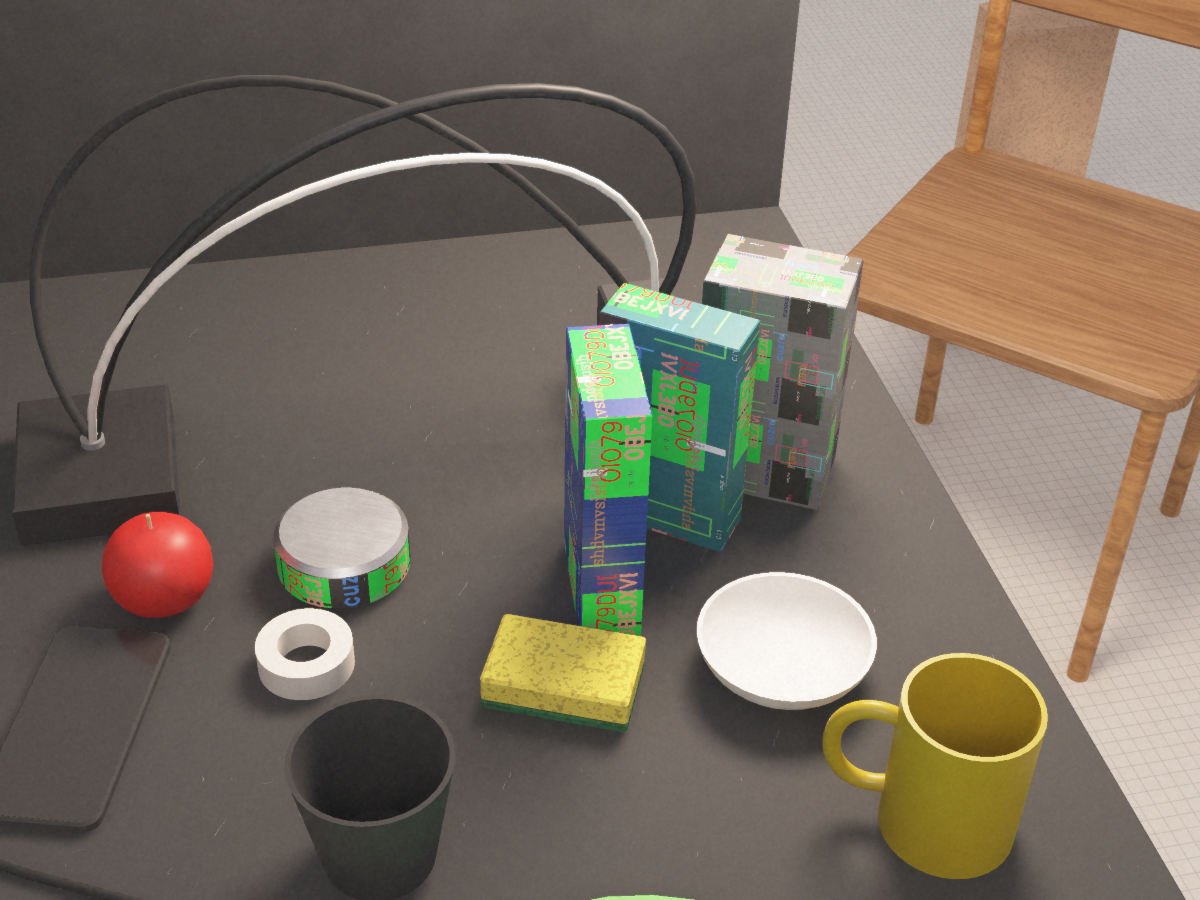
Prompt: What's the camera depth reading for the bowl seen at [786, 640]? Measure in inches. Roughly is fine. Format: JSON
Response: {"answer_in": 40}

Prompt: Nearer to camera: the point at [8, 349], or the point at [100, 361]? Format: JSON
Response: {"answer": "point at [100, 361]"}

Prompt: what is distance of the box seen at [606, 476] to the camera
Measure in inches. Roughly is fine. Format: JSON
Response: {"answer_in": 37}

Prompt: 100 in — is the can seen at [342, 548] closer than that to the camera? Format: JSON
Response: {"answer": true}

